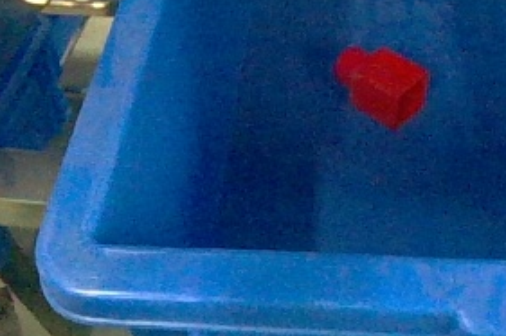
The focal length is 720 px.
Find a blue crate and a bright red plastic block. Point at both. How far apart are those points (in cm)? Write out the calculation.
Blue crate: pixel (224, 202), depth: about 43.1 cm
Bright red plastic block: pixel (388, 85), depth: about 44.9 cm
Offset in the image plane: about 12.4 cm
Depth offset = 44.9 - 43.1 = 1.8 cm
Total distance = sqrt(offset in the image plane^2 + depth offset^2) = sqrt(12.4^2 + 1.8^2) = 12.5 cm
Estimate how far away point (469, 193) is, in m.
0.433
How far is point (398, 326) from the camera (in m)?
0.189
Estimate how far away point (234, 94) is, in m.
0.476
